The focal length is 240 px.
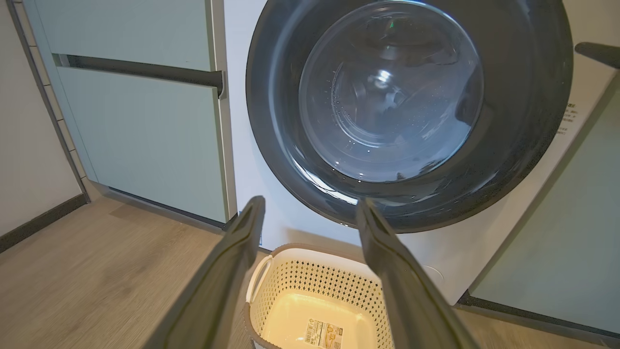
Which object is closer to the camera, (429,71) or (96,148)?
(429,71)

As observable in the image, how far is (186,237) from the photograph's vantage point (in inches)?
30.22

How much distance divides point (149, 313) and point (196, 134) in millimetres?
446

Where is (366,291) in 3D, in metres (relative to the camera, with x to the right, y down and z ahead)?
(0.136, 0.288, 0.555)

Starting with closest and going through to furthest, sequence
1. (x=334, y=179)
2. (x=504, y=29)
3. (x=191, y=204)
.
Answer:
(x=504, y=29), (x=334, y=179), (x=191, y=204)

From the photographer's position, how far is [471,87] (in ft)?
1.156

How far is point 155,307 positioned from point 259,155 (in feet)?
1.504

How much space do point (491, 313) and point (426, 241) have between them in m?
0.326

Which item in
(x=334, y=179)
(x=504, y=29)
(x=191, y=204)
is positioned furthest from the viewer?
(x=191, y=204)

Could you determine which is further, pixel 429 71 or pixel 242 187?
pixel 242 187

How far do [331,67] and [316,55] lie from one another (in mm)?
32

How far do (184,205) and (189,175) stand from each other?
131mm

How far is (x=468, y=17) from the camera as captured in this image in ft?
1.018

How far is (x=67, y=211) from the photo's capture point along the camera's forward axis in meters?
0.828

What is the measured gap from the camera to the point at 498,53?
30.7 centimetres

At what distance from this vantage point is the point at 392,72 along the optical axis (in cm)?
39.1

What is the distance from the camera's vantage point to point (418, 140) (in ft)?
1.382

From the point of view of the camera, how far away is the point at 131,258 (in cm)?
68.5

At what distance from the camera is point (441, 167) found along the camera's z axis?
408 mm

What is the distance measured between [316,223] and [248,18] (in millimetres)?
446

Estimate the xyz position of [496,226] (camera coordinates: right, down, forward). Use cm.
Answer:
(36.0, 11.2, 44.5)

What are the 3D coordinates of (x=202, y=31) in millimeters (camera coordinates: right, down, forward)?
(-196, -253, 431)
